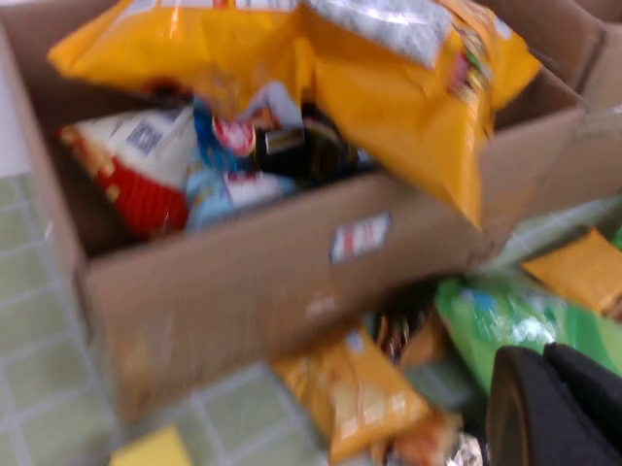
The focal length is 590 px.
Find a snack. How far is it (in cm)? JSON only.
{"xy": [357, 398], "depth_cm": 36.5}
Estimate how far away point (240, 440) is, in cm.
36.8
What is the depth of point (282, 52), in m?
0.320
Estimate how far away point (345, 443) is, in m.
0.357
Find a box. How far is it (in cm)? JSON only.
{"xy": [187, 308], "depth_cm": 29.3}
